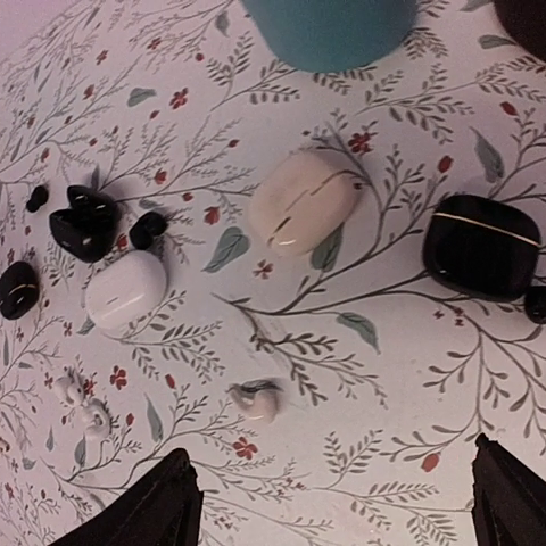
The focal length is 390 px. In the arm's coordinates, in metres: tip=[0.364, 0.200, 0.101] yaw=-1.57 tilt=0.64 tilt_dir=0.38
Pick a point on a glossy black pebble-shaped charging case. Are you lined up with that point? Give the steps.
Glossy black pebble-shaped charging case: at (481, 243)
Going straight down, the gripper lands at: (385, 402)
Error right in the image ≈ 0.048 m
Error up in the image ≈ 0.072 m
Image right, in the arm's axes = (cos(yaw), sin(yaw)) = (cos(-1.57), sin(-1.57)) = (0.001, -1.000)
Image up, in the arm's axes = (-sin(yaw), cos(yaw)) = (1.000, 0.001)
Move = error right * image right + error up * image up = 0.048 * (0.001, -1.000) + 0.072 * (1.000, 0.001) = (0.072, -0.048) m
Target = tip + move = (0.364, 0.200) + (0.072, -0.048) = (0.436, 0.152) m
Length of the move = sqrt(0.072^2 + (-0.048)^2) = 0.087 m
Lined up (within 0.02 m)? 0.087 >= 0.02, so no
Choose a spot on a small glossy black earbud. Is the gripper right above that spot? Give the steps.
Small glossy black earbud: at (150, 226)
Going straight down, the gripper lands at: (385, 402)
Error right in the image ≈ -0.141 m
Error up in the image ≈ 0.101 m
Image right, in the arm's axes = (cos(yaw), sin(yaw)) = (cos(-1.57), sin(-1.57)) = (0.001, -1.000)
Image up, in the arm's axes = (-sin(yaw), cos(yaw)) = (1.000, 0.001)
Move = error right * image right + error up * image up = -0.141 * (0.001, -1.000) + 0.101 * (1.000, 0.001) = (0.101, 0.141) m
Target = tip + move = (0.364, 0.200) + (0.101, 0.141) = (0.465, 0.341) m
Length of the move = sqrt(0.101^2 + 0.141^2) = 0.173 m
Lined up (within 0.02 m)? 0.173 >= 0.02, so no
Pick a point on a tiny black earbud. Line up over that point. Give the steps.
Tiny black earbud: at (39, 198)
Going straight down, the gripper lands at: (385, 402)
Error right in the image ≈ -0.292 m
Error up in the image ≈ 0.147 m
Image right, in the arm's axes = (cos(yaw), sin(yaw)) = (cos(-1.57), sin(-1.57)) = (0.001, -1.000)
Image up, in the arm's axes = (-sin(yaw), cos(yaw)) = (1.000, 0.001)
Move = error right * image right + error up * image up = -0.292 * (0.001, -1.000) + 0.147 * (1.000, 0.001) = (0.147, 0.292) m
Target = tip + move = (0.364, 0.200) + (0.147, 0.292) = (0.511, 0.492) m
Length of the move = sqrt(0.147^2 + 0.292^2) = 0.327 m
Lined up already (within 0.02 m)? 0.327 >= 0.02, so no
